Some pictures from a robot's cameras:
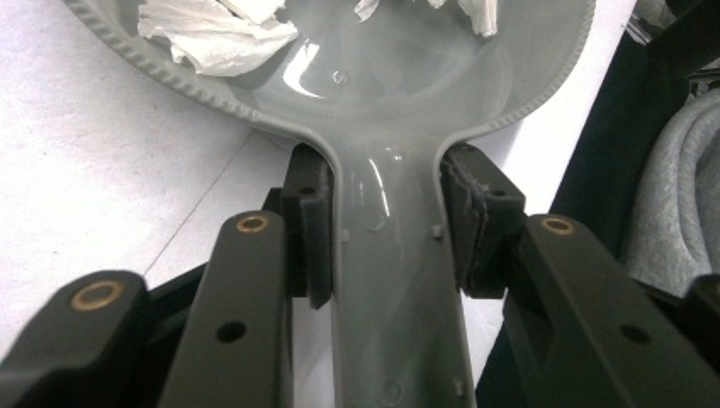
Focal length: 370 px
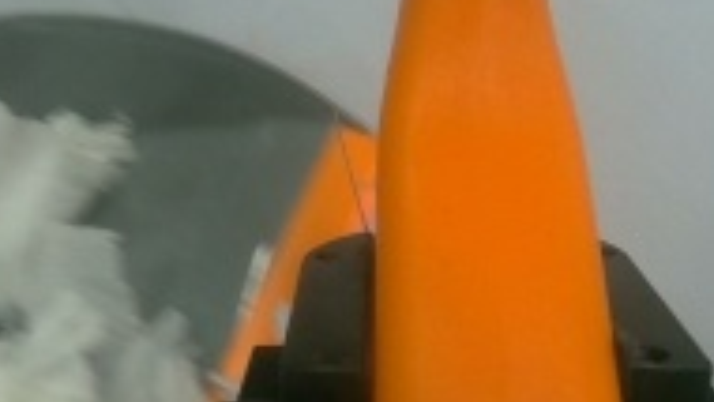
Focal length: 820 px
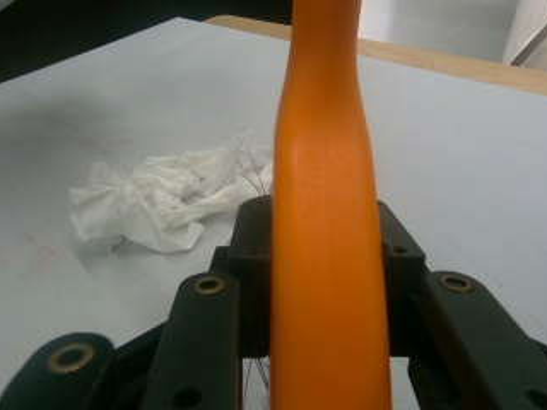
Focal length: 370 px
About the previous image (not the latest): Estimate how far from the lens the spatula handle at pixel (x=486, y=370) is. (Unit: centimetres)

7 centimetres

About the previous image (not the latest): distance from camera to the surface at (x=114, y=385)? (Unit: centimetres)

18 centimetres

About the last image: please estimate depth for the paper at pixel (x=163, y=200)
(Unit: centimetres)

25 centimetres

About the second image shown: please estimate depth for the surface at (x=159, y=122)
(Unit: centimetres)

22 centimetres

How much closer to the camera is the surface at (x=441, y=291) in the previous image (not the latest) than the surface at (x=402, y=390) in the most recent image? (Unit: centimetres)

9 centimetres

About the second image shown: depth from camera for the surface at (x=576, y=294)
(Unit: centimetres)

8 centimetres

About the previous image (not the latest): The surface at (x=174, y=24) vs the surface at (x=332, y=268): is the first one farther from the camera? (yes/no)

yes

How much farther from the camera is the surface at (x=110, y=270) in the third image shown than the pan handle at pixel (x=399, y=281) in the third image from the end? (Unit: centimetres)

15 centimetres

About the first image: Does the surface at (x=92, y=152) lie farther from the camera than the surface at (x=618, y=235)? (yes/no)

no

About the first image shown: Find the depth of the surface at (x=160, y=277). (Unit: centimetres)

10 centimetres

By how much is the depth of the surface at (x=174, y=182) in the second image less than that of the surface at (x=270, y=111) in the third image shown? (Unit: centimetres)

16 centimetres

